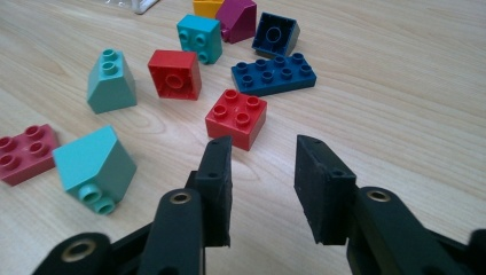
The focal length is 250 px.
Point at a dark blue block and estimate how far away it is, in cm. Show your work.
Location: (265, 77)
Endpoints: (234, 81), (311, 69)
Size in the image = sqrt((311 - 234)^2 + (81 - 69)^2) = 78 px
Real size ≈ 6.3 cm
Depth = focal length * real size / size in the image = 250 * 6.3 / 78 = 20.2 cm
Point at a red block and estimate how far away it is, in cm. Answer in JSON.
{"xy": [25, 149], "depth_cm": 15.8}
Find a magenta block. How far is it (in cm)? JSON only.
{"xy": [236, 13], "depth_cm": 22.7}
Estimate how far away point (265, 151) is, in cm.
16.7
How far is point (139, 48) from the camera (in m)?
0.24
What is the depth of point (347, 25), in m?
0.26
